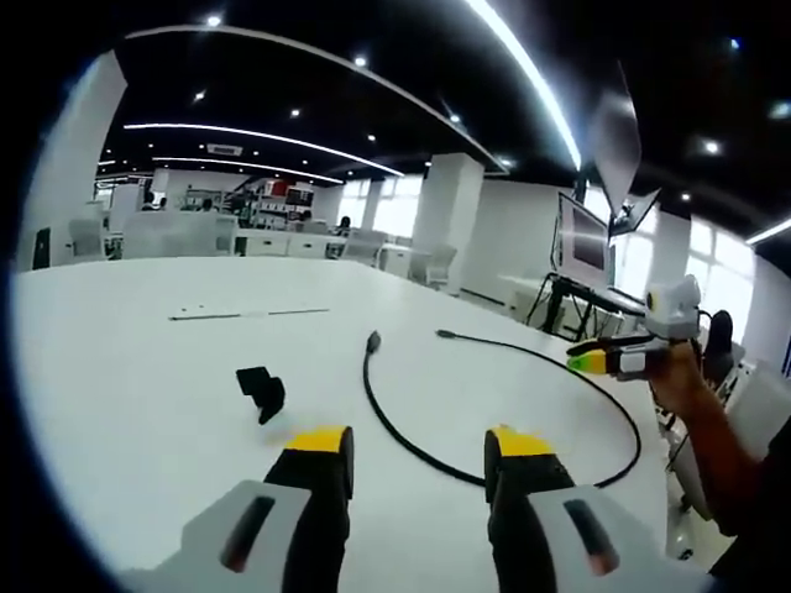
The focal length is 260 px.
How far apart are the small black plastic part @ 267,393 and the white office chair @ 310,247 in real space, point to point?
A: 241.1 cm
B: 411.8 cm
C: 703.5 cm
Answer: A
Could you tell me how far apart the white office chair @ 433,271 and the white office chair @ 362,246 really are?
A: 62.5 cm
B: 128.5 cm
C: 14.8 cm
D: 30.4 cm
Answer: B
